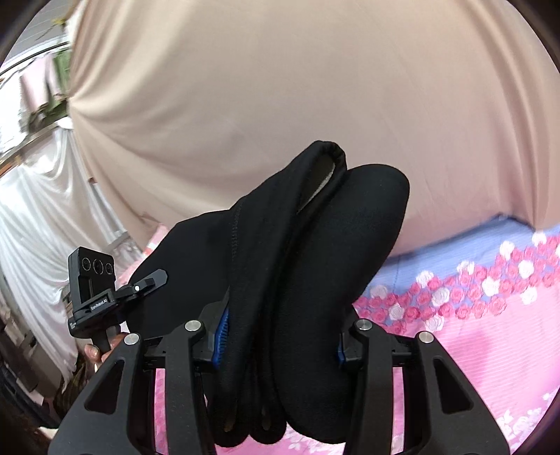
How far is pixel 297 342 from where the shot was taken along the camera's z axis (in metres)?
0.08

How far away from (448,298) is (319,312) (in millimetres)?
352

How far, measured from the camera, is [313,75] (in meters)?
0.22

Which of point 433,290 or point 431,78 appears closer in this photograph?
point 431,78

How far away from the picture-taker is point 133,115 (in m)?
0.35

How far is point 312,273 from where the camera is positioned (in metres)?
0.10

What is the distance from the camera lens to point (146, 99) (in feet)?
1.01

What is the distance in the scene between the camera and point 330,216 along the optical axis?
105 millimetres

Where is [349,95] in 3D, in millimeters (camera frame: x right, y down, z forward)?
(88, -164, 221)

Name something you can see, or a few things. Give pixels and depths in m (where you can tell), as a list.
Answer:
- pink bedsheet (472, 350)
- pants (315, 252): 0.100 m

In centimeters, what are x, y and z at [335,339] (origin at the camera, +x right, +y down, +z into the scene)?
(2.4, 4.7, 8.1)

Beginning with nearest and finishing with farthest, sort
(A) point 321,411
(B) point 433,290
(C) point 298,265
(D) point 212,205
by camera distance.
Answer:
(A) point 321,411 → (C) point 298,265 → (B) point 433,290 → (D) point 212,205

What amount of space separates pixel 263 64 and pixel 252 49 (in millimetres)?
29

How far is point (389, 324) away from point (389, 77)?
0.39m

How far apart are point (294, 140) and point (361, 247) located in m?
0.24

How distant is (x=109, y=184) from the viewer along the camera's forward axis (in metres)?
0.76

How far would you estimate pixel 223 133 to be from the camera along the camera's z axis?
1.045 feet
